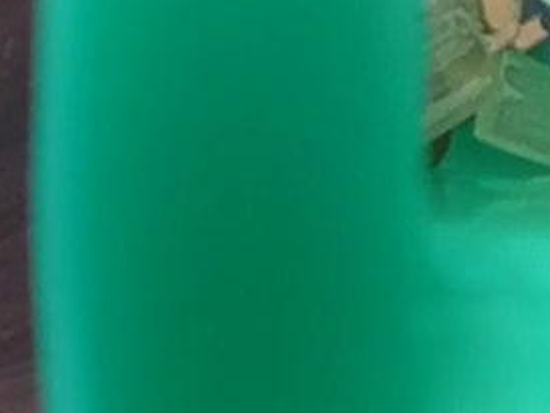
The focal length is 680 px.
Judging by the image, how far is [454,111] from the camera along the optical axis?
0.331 ft

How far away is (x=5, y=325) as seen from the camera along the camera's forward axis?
165 mm

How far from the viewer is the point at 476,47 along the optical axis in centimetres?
10.1

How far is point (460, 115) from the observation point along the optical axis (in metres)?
0.10

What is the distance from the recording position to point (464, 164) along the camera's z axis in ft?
0.33

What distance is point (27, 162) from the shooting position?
0.16m

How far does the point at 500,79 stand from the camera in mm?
102

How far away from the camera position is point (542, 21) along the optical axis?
4.04 inches
